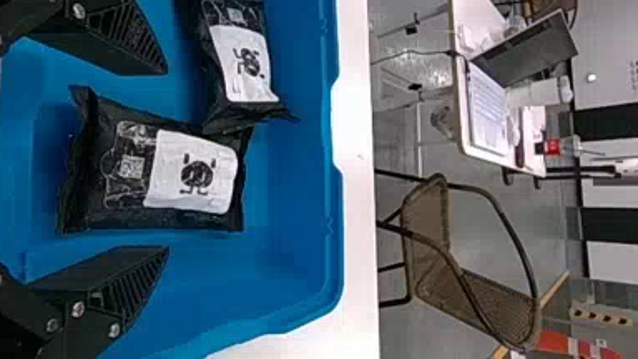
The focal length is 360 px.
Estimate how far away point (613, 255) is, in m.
6.574
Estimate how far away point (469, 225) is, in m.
3.133
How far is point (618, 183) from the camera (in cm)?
656.4
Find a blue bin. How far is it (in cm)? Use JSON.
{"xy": [251, 281], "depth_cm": 31.8}
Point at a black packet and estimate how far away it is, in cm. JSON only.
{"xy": [157, 178], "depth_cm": 24.2}
